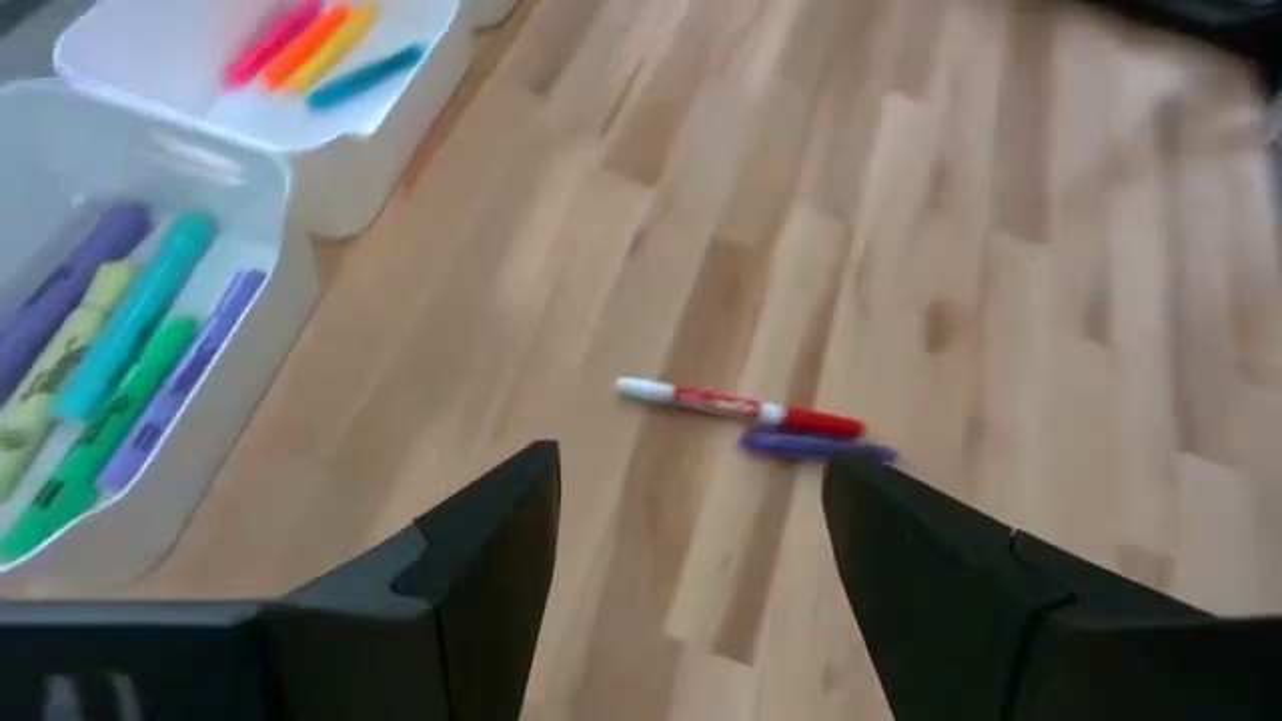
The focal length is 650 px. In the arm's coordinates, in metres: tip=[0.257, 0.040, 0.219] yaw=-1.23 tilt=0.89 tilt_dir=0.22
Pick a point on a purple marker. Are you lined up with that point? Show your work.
Purple marker: at (123, 229)
Where the gripper would land if it went straight down: (600, 647)
Gap right in the picture ~ -0.254 m
Gap up in the picture ~ 0.189 m
Picture right, in the arm's axes = (cos(yaw), sin(yaw)) = (cos(-1.23), sin(-1.23)) = (0.334, -0.942)
Picture up, in the arm's axes = (-sin(yaw), cos(yaw)) = (0.942, 0.334)
Move = gap right * picture right + gap up * picture up = -0.254 * (0.334, -0.942) + 0.189 * (0.942, 0.334) = (0.093, 0.302) m
Target = tip + move = (0.257, 0.040) + (0.093, 0.302) = (0.350, 0.342) m
Length of the move = sqrt(0.093**2 + 0.302**2) = 0.316 m
Lined up (within 0.02 m)? 0.316 >= 0.02, so no
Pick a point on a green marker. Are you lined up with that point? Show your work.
Green marker: at (65, 499)
Where the gripper would land if it went straight down: (600, 647)
Gap right in the picture ~ -0.232 m
Gap up in the picture ~ 0.051 m
Picture right, in the arm's axes = (cos(yaw), sin(yaw)) = (cos(-1.23), sin(-1.23)) = (0.334, -0.942)
Picture up, in the arm's axes = (-sin(yaw), cos(yaw)) = (0.942, 0.334)
Move = gap right * picture right + gap up * picture up = -0.232 * (0.334, -0.942) + 0.051 * (0.942, 0.334) = (-0.029, 0.236) m
Target = tip + move = (0.257, 0.040) + (-0.029, 0.236) = (0.228, 0.276) m
Length of the move = sqrt((-0.029)**2 + 0.236**2) = 0.238 m
Lined up (within 0.02 m)? 0.238 >= 0.02, so no
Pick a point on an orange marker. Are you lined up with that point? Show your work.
Orange marker: at (277, 71)
Where the gripper would land if it went straight down: (600, 647)
Gap right in the picture ~ -0.217 m
Gap up in the picture ~ 0.324 m
Picture right, in the arm's axes = (cos(yaw), sin(yaw)) = (cos(-1.23), sin(-1.23)) = (0.334, -0.942)
Picture up, in the arm's axes = (-sin(yaw), cos(yaw)) = (0.942, 0.334)
Move = gap right * picture right + gap up * picture up = -0.217 * (0.334, -0.942) + 0.324 * (0.942, 0.334) = (0.233, 0.313) m
Target = tip + move = (0.257, 0.040) + (0.233, 0.313) = (0.490, 0.353) m
Length of the move = sqrt(0.233**2 + 0.313**2) = 0.390 m
Lined up (within 0.02 m)? 0.390 >= 0.02, so no
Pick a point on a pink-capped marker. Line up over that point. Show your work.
Pink-capped marker: at (794, 419)
Where the gripper would land if it went straight down: (600, 647)
Gap right in the picture ~ 0.100 m
Gap up in the picture ~ 0.115 m
Picture right, in the arm's axes = (cos(yaw), sin(yaw)) = (cos(-1.23), sin(-1.23)) = (0.334, -0.942)
Picture up, in the arm's axes = (-sin(yaw), cos(yaw)) = (0.942, 0.334)
Move = gap right * picture right + gap up * picture up = 0.100 * (0.334, -0.942) + 0.115 * (0.942, 0.334) = (0.142, -0.056) m
Target = tip + move = (0.257, 0.040) + (0.142, -0.056) = (0.399, -0.016) m
Length of the move = sqrt(0.142**2 + (-0.056)**2) = 0.153 m
Lined up to begin with (within 0.02 m)? 0.153 >= 0.02, so no
